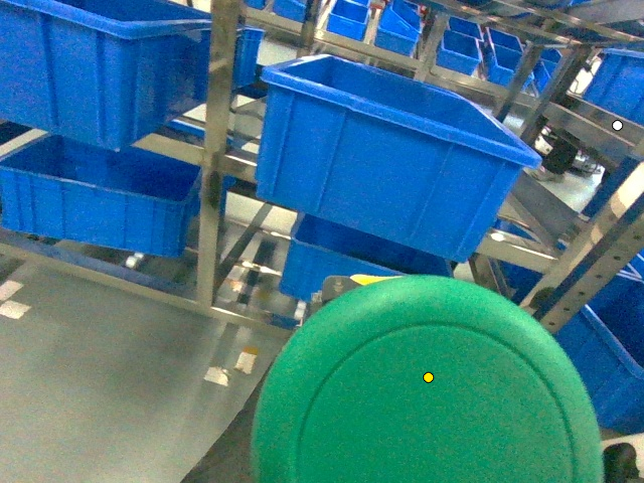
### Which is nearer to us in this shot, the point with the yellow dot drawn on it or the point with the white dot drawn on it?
Of the point with the yellow dot drawn on it and the point with the white dot drawn on it, the one in front from the camera's view is the point with the yellow dot drawn on it.

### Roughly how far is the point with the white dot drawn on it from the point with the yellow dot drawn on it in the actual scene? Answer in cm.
Straight-line distance, the point with the white dot drawn on it to the point with the yellow dot drawn on it: 113.3 centimeters.

